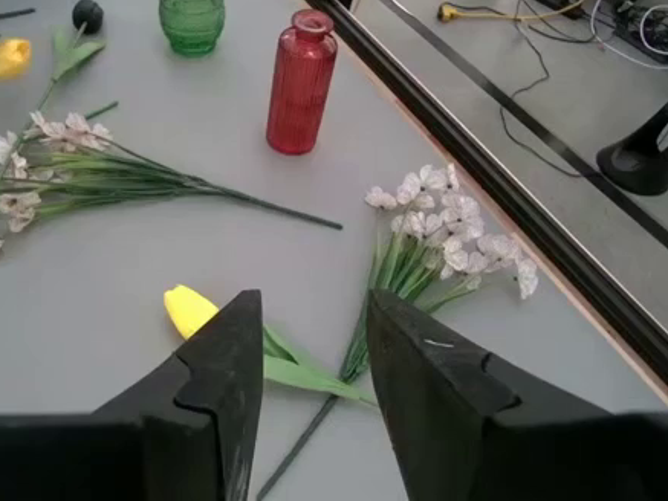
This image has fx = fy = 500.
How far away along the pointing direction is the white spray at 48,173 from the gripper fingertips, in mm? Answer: 328 millimeters.
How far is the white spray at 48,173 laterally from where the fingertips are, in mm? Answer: 205 millimeters left.
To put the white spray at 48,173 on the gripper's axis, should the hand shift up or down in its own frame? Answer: Down.
